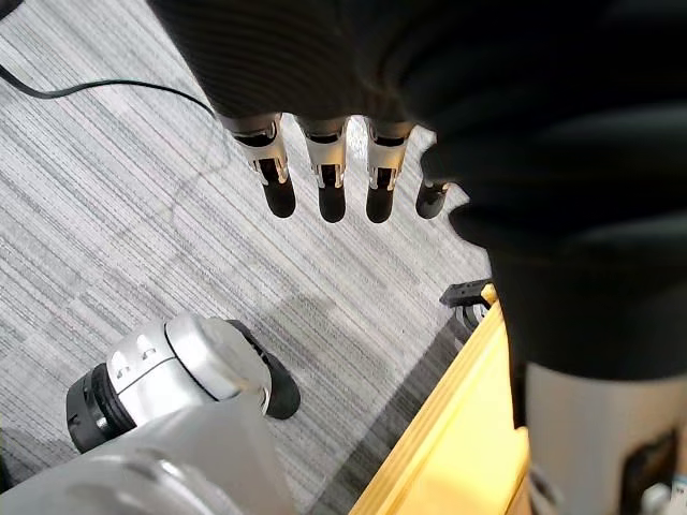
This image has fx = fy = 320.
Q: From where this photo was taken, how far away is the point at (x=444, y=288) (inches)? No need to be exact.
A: 27 inches.
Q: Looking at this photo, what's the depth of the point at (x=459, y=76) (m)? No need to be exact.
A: 0.05 meters.
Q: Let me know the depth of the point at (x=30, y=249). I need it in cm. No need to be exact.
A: 46 centimeters.
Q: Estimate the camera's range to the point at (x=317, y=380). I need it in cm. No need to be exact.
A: 56 centimeters.
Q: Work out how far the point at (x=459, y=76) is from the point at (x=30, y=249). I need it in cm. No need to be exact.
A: 63 centimeters.
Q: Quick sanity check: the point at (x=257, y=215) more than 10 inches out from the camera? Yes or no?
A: Yes.
